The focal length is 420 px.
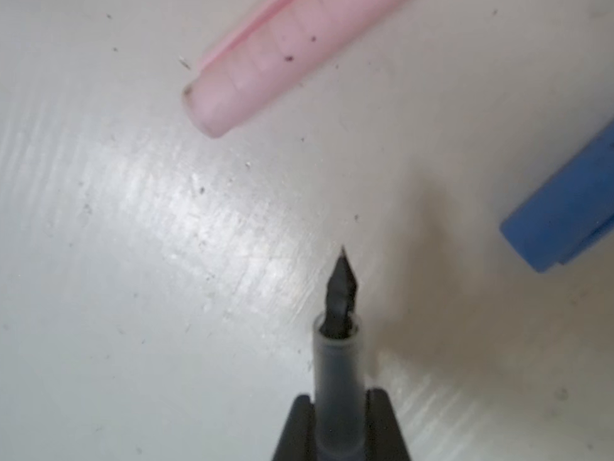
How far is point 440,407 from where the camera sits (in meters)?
0.12

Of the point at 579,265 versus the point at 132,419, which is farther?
the point at 132,419

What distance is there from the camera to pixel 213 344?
0.12 metres

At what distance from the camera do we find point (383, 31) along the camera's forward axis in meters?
0.09

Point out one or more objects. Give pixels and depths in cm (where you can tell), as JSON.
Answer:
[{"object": "blue pen", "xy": [337, 366]}, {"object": "pink cap", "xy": [307, 30], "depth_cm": 8.1}]

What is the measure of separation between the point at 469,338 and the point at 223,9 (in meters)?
0.10

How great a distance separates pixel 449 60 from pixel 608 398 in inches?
3.45

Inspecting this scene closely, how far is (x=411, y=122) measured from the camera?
93mm

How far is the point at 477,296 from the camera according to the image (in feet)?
0.34

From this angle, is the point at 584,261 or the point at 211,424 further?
the point at 211,424

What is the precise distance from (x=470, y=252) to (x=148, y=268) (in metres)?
0.08

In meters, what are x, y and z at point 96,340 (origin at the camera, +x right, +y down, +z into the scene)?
(-0.060, 0.028, 0.131)

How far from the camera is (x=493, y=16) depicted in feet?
0.27

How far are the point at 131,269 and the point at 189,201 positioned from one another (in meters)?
0.03

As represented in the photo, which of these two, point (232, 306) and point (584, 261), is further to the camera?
point (232, 306)

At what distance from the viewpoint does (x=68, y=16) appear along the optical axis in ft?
0.33

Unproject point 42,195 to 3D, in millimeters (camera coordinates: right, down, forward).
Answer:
(-70, -10, 118)

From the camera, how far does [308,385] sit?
12.2 cm
